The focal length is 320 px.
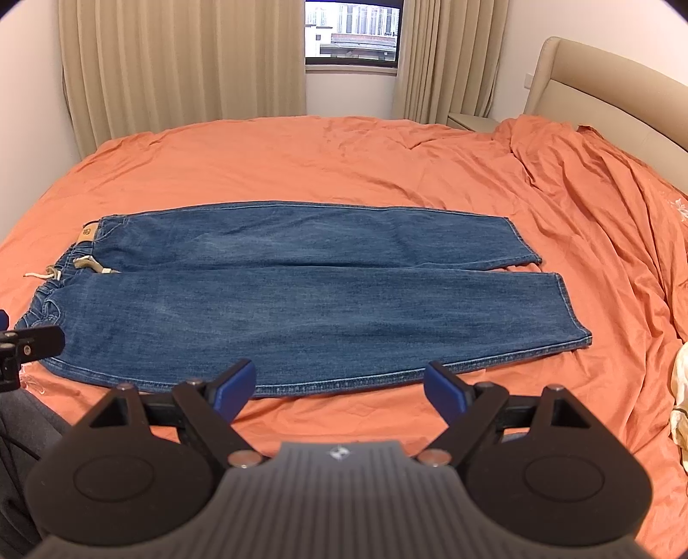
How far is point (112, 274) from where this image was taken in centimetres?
40.6

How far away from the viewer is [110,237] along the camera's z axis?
0.475m

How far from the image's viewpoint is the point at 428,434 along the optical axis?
1.042ft

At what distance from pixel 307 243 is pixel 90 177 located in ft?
2.650

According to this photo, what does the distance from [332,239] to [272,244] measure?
0.336 ft

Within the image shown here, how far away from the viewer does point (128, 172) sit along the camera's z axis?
71.4 centimetres

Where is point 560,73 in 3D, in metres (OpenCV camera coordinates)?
(0.985, -1.006, 0.976)

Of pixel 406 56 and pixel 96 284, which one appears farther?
pixel 406 56

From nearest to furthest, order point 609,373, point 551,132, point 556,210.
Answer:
point 609,373
point 556,210
point 551,132

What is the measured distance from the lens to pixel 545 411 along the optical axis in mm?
70

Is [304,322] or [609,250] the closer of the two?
[304,322]

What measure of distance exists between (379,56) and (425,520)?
205.5 cm

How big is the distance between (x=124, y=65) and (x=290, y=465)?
1.883m

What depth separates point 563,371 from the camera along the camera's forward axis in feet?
1.238

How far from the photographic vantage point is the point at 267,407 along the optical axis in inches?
13.00

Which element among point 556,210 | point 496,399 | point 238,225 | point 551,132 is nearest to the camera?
point 496,399

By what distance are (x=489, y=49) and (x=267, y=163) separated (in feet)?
5.249

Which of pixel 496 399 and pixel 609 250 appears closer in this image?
pixel 496 399

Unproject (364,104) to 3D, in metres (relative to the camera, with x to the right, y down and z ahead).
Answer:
(0.096, -1.077, 1.627)

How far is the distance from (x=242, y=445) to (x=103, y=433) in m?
0.035

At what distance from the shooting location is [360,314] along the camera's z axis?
0.433m

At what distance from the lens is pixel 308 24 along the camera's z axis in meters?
1.304

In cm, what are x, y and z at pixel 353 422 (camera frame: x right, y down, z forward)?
(0.6, 14.3, 32.8)
